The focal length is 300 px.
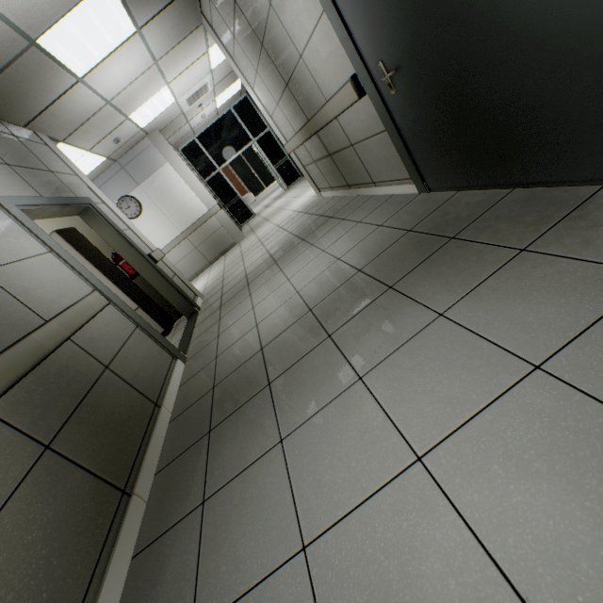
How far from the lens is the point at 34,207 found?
9.66 feet

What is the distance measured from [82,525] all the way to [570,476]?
6.51 ft

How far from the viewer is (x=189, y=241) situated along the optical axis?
8.23 m

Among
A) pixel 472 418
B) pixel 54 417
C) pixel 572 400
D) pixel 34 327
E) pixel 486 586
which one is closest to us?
pixel 486 586

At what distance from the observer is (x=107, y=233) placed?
424 cm

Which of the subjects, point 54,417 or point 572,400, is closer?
point 572,400

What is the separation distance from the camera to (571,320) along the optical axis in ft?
3.47

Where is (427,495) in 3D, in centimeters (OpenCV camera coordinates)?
(39, 60, 93)

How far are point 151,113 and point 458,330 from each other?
7.54m

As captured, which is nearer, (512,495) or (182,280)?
(512,495)

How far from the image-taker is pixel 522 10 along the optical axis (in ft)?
4.11

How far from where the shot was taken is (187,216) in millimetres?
8031

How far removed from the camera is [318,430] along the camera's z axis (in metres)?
1.40

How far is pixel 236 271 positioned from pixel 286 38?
11.2 feet

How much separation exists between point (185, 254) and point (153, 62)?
441cm

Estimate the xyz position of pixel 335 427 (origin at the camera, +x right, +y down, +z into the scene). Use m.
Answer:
(0.15, 0.56, 1.35)

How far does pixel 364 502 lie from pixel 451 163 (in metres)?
2.26

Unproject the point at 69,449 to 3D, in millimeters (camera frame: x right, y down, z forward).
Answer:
(-1273, 813, 1652)

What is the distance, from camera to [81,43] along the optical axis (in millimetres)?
3461

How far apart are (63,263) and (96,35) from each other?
286cm

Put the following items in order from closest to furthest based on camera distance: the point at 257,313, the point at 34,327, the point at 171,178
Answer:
the point at 34,327
the point at 257,313
the point at 171,178

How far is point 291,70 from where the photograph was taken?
3402 mm

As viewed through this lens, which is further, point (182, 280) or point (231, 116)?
point (231, 116)
